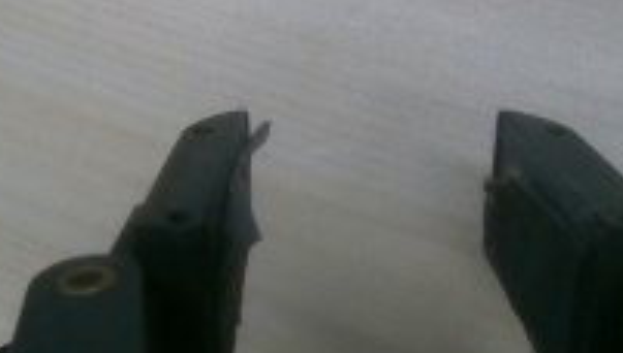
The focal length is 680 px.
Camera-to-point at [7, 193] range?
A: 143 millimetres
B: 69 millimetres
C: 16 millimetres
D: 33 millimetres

A

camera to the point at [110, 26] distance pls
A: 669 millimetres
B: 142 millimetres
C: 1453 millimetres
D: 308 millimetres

B

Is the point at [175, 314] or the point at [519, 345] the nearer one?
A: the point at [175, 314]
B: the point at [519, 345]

A

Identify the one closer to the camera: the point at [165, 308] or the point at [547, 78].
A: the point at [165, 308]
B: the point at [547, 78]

A

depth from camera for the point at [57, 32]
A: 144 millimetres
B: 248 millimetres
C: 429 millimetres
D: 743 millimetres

A

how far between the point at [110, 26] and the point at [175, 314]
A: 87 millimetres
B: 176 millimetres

A

